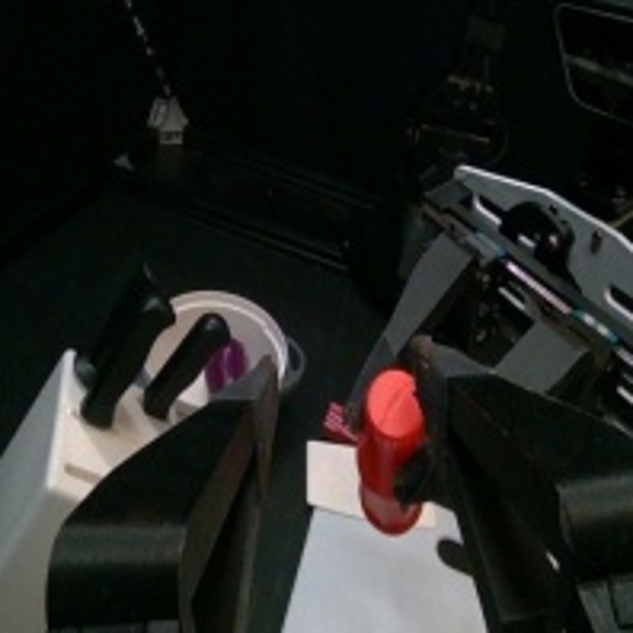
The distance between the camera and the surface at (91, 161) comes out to 58.9 cm.
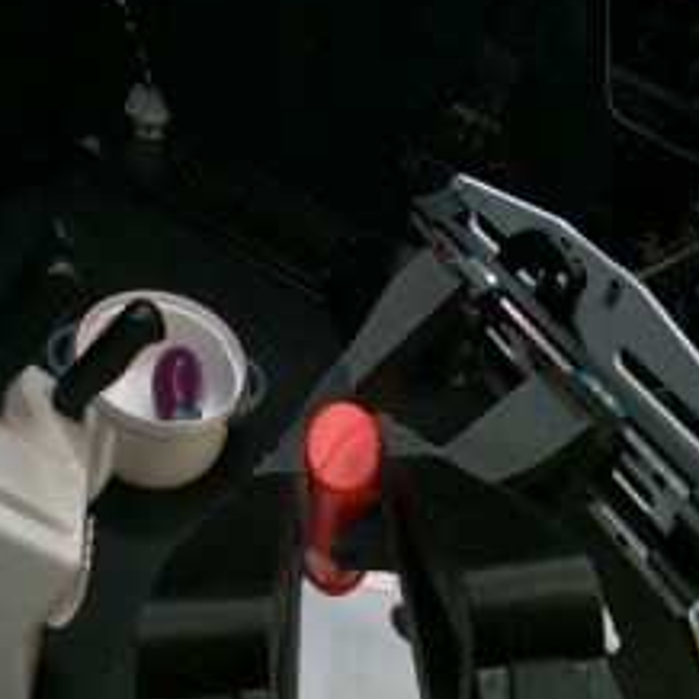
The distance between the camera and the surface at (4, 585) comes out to 17.0 cm.
